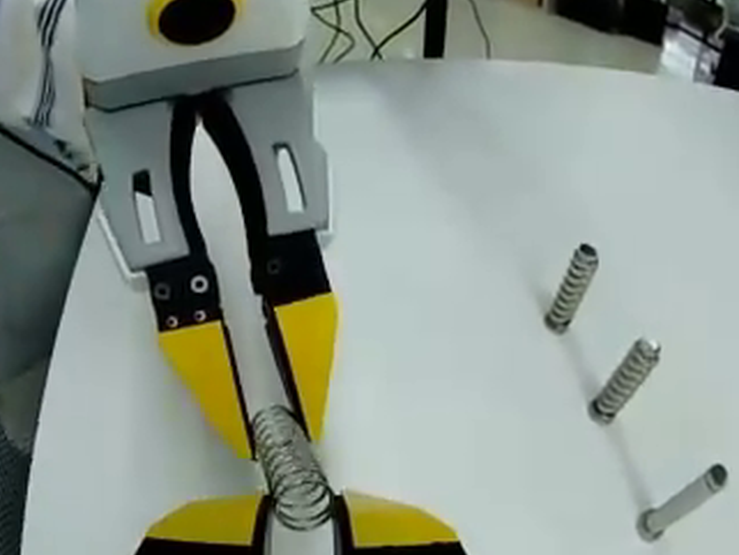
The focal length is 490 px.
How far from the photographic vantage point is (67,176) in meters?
0.331

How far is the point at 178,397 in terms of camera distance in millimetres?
230

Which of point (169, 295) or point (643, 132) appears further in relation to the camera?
point (643, 132)

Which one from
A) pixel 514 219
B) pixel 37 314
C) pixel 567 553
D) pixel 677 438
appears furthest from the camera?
pixel 514 219

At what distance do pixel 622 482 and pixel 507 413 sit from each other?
0.074 m

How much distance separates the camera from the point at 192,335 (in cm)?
14.1

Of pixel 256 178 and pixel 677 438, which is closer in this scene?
pixel 256 178

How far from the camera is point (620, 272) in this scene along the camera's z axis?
1.052 feet

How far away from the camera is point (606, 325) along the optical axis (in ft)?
0.931

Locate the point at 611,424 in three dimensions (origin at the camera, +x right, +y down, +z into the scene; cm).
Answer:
(13.3, 7.7, 23.2)

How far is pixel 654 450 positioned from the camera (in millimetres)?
221

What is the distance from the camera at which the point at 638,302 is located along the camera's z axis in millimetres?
300

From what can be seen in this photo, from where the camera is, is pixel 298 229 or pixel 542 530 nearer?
pixel 298 229

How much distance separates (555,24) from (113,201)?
4.757 meters

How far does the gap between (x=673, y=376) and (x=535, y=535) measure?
0.141 m

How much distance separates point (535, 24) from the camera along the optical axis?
3.759m

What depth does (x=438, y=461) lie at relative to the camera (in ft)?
0.710

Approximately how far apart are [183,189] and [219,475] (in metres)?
0.130

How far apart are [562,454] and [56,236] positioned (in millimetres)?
363

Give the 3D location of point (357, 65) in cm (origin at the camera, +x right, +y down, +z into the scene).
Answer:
(-0.8, -26.5, 57.3)

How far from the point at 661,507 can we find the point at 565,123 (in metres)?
0.421

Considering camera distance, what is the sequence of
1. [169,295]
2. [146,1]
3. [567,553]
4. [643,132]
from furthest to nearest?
[643,132] → [567,553] → [169,295] → [146,1]

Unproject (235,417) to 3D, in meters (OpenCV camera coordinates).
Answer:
(-0.040, 0.044, 0.142)
